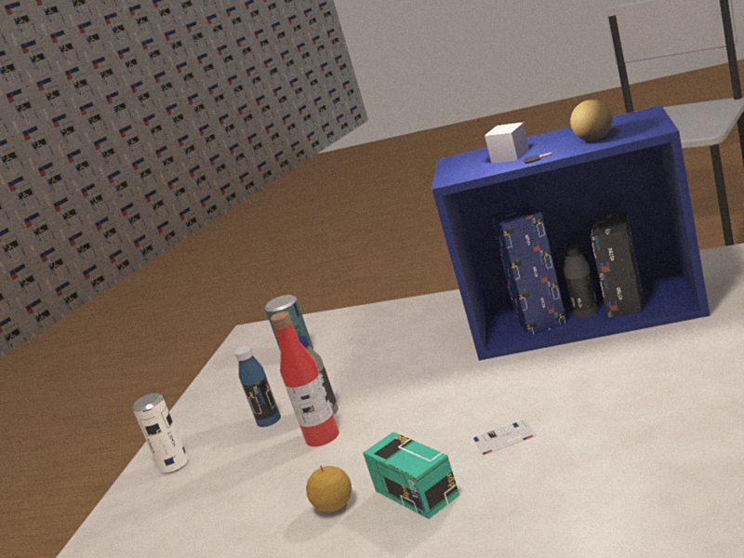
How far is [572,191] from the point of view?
5.564 ft

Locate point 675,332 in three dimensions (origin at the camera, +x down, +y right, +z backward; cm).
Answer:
(8.9, 50.6, -155.9)

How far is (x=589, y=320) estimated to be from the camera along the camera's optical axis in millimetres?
1653

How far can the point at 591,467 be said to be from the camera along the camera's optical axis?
4.229 ft

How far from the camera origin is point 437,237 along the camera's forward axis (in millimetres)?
4179

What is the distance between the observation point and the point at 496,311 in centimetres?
179.5

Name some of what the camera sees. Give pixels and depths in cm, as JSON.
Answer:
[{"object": "can", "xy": [160, 432], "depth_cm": 157.6}, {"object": "box", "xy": [411, 474], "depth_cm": 126.9}]

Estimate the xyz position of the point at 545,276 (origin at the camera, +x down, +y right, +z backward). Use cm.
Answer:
(-0.4, 30.2, -162.9)

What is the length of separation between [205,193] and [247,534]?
4284 millimetres

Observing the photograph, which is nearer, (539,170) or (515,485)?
(515,485)

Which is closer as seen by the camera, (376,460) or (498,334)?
(376,460)

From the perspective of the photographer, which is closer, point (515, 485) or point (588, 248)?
point (515, 485)

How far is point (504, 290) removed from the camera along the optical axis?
179.0 cm

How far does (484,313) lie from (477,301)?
0.270ft

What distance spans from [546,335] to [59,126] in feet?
11.97

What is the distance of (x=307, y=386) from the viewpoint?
4.950 ft

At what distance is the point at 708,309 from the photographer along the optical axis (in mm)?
1571

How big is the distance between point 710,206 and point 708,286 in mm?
2096
